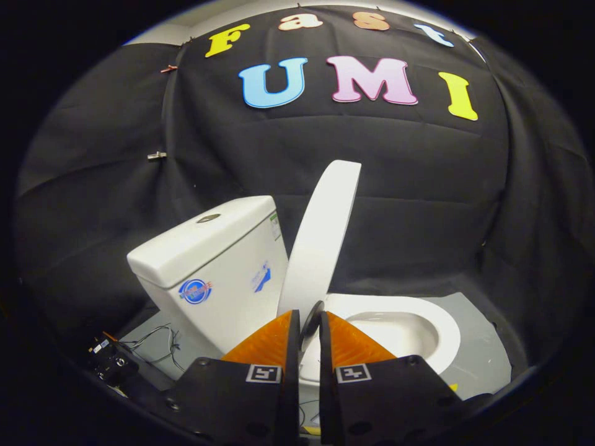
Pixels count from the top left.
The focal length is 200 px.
less depth (the point at 361,93 vs the tank at pixel 212,266)	The tank at pixel 212,266
the point at 248,329/the point at 323,142 farther from lens	The point at 323,142
point-to-point distance the tank at pixel 212,266–the point at 386,86	0.872 m
which nearer the point at 383,97 vs the point at 289,218	The point at 383,97
deeper of the point at 405,360 and the point at 386,86	The point at 386,86
3D dist the point at 361,93 to the point at 405,360	0.851 m
the point at 248,329 → the point at 289,218 length	0.599 m
